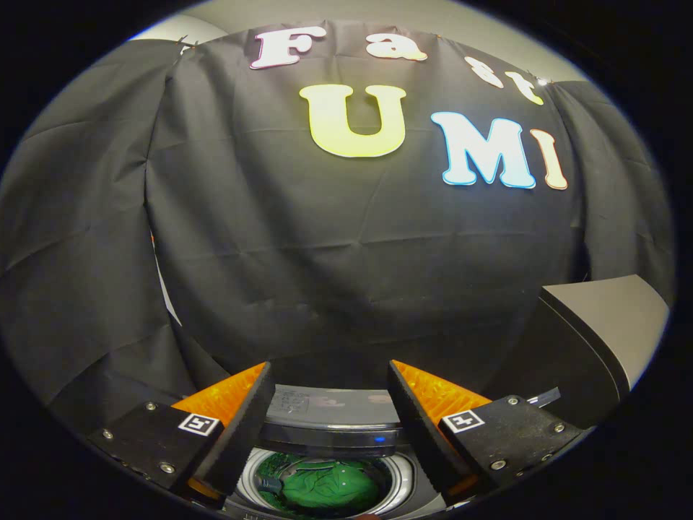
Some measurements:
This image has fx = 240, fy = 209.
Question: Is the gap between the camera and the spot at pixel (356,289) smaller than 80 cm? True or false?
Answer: true

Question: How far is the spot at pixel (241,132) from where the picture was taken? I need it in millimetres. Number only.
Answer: 431

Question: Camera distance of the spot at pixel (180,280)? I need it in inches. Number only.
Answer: 17.9

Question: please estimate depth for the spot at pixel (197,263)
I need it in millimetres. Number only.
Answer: 463

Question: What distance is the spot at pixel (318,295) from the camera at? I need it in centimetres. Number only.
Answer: 55.6

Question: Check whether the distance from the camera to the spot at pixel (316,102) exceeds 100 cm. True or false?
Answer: false

